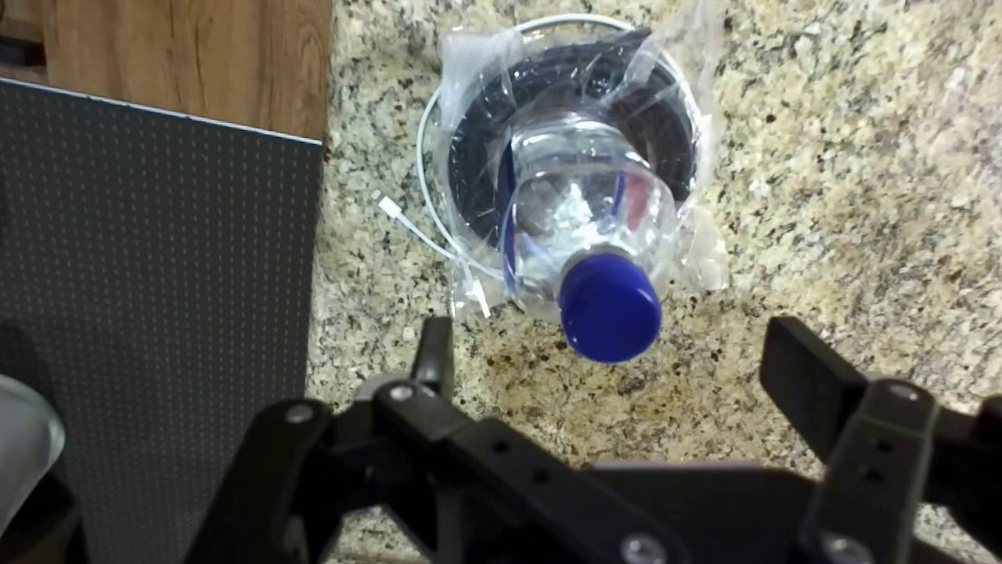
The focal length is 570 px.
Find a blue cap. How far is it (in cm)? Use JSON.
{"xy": [610, 308], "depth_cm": 17.1}
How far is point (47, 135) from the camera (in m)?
1.168
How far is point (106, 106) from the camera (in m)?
1.143
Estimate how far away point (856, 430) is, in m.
0.096
